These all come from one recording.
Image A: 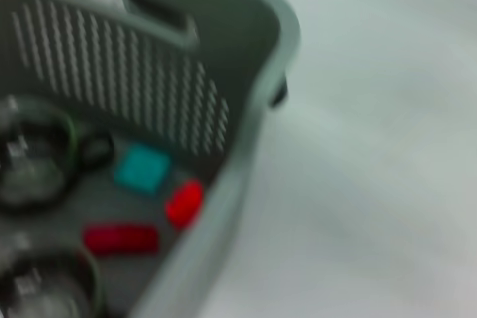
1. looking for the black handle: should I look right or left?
left
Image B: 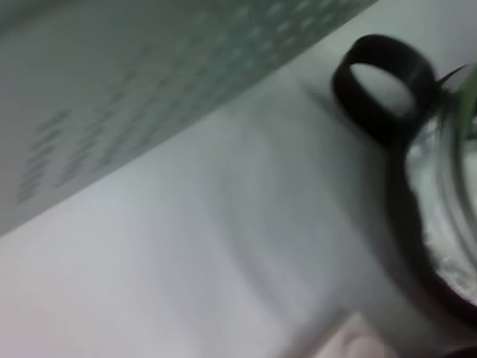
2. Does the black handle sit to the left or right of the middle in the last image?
right
